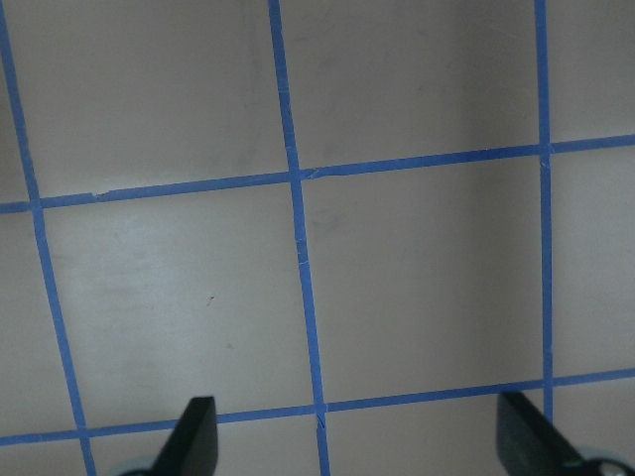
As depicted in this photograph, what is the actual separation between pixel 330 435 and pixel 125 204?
31.0cm

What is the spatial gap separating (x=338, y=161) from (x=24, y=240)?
30.7 centimetres

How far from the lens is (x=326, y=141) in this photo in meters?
0.43

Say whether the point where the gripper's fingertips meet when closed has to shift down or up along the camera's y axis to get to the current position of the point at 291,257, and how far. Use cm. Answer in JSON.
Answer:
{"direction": "up", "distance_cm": 3.9}

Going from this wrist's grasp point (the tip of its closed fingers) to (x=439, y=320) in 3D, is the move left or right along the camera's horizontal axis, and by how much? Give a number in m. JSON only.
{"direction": "right", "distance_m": 0.107}

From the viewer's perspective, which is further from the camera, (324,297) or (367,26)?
(324,297)

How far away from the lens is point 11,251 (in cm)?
43.8

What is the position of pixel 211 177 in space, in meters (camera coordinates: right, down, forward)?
(-0.101, -0.057, 0.431)

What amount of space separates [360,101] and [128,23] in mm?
217

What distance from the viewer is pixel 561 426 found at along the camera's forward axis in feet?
1.59

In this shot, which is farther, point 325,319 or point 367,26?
point 325,319

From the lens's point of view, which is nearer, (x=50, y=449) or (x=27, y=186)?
(x=27, y=186)

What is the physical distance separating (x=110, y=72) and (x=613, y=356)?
56.2 cm

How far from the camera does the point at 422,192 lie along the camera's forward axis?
0.44 meters

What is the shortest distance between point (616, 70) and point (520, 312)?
0.24 metres

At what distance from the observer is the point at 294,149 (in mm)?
429

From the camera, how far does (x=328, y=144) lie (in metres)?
0.43

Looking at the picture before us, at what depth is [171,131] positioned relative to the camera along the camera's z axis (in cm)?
42.3

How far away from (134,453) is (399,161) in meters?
0.40

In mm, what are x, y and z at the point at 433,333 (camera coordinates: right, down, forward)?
(114, 96, 463)

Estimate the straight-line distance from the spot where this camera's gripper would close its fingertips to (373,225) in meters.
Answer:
0.29

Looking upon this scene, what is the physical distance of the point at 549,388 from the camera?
0.48 meters

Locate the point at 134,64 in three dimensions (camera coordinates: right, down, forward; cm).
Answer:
(-16.6, -15.5, 41.2)

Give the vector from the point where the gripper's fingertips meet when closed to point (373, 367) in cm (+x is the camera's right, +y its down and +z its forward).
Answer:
(4.3, 7.4, 30.8)

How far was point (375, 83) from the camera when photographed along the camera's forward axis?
420 millimetres
